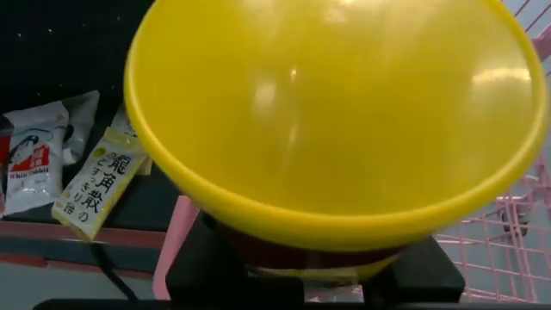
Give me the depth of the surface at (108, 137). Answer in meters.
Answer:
0.555 meters.
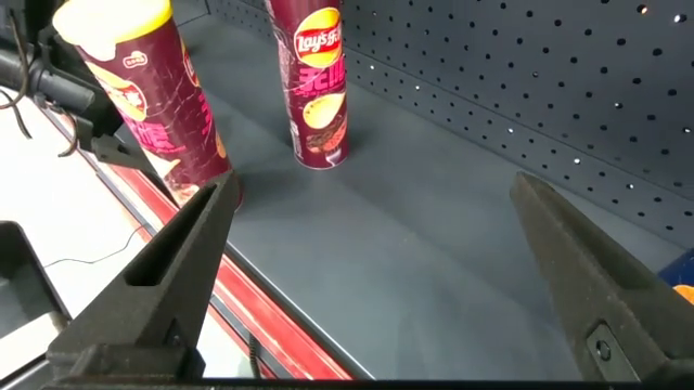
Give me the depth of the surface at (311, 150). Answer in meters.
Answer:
0.380 meters.
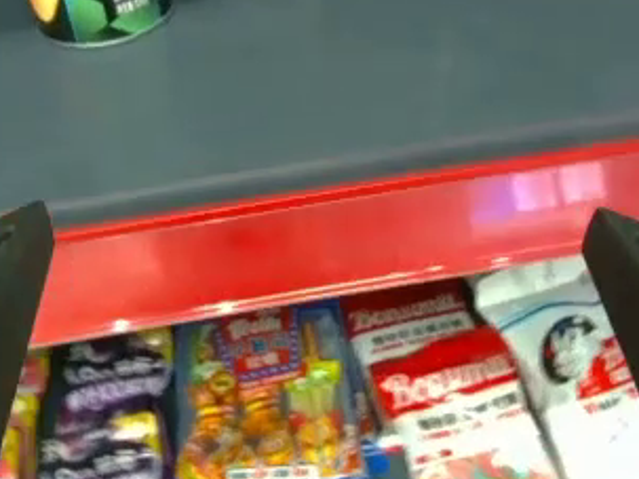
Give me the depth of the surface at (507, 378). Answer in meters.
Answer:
0.583 meters.
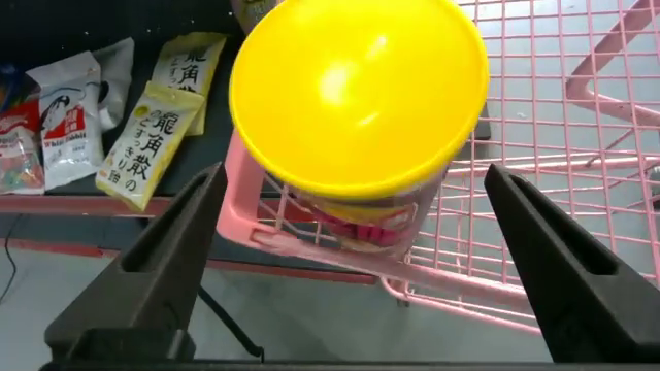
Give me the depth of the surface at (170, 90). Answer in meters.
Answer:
0.533 meters.
